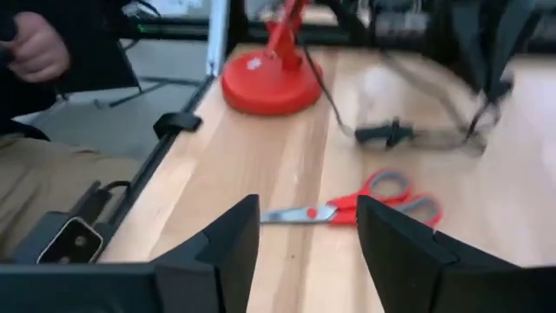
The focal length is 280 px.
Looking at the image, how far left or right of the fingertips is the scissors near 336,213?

Should be 4.3 cm right.

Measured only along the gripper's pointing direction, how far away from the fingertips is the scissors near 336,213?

13.2 cm.

